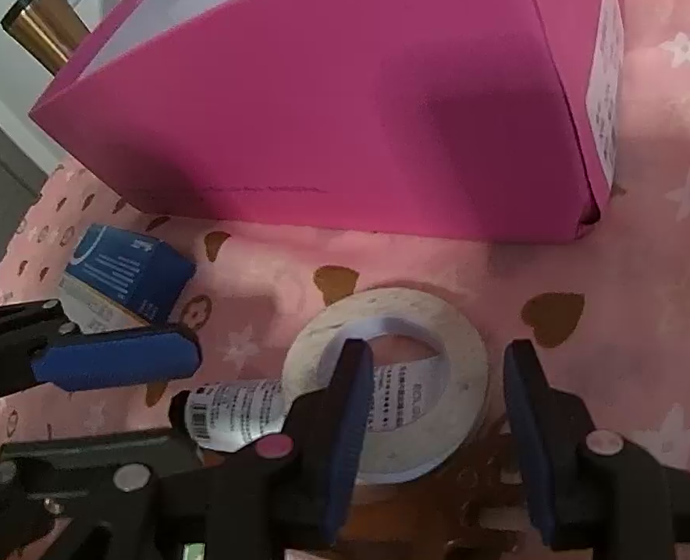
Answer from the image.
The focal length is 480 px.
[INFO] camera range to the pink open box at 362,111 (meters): 0.117
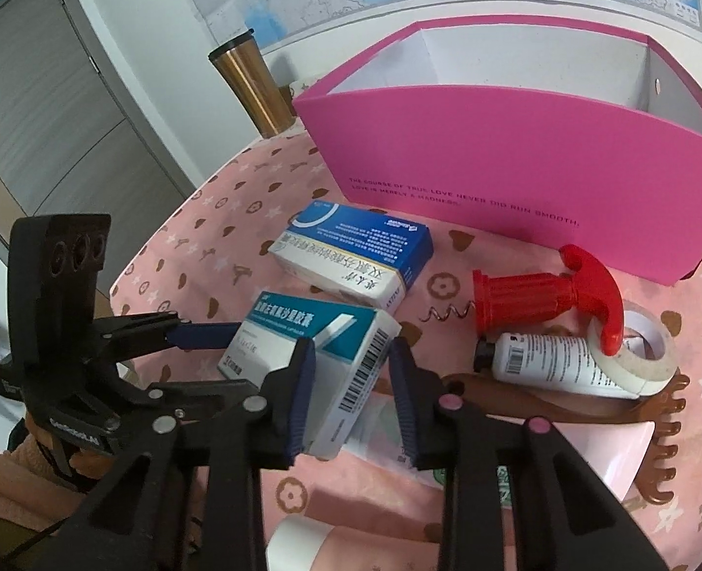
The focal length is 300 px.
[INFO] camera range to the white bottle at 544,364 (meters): 0.113
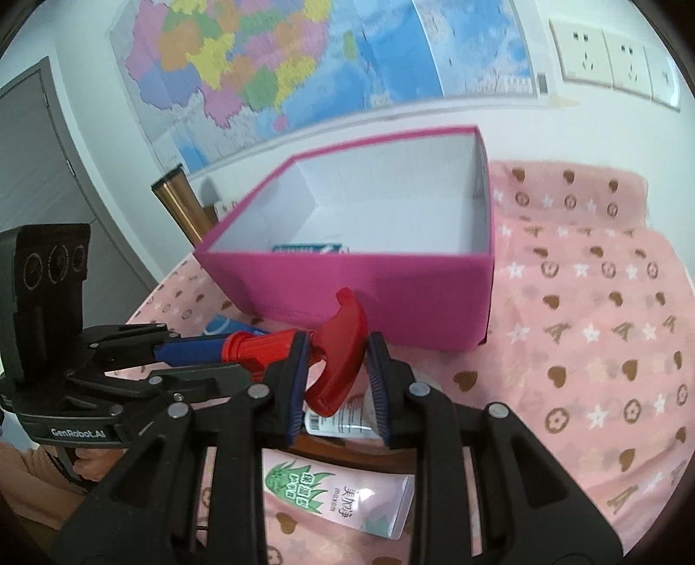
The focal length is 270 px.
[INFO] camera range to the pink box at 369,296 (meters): 0.187
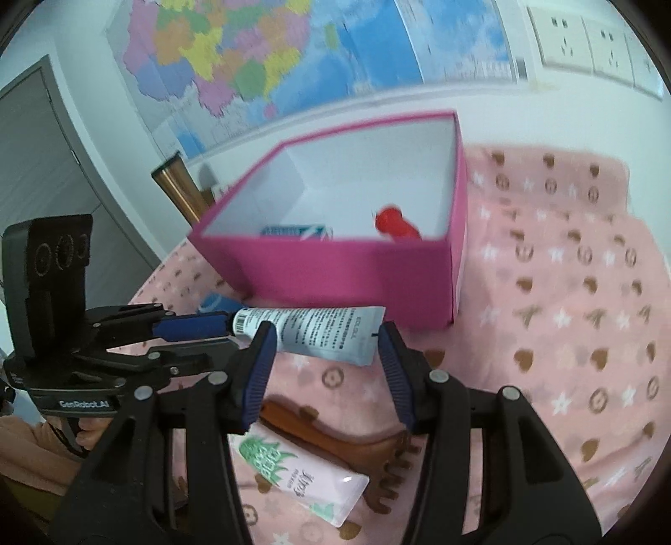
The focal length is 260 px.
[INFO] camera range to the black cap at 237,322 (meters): 0.161
